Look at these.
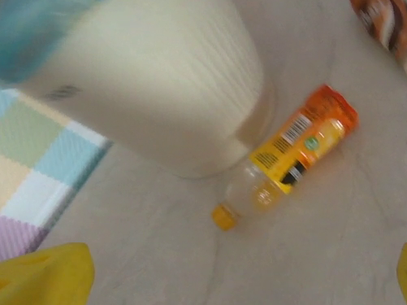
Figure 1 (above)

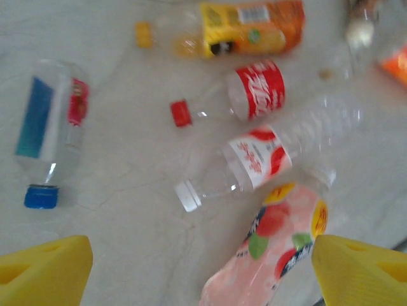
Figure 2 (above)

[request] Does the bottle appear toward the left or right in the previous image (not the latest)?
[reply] right
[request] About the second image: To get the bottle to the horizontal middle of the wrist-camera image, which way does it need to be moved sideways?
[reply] right
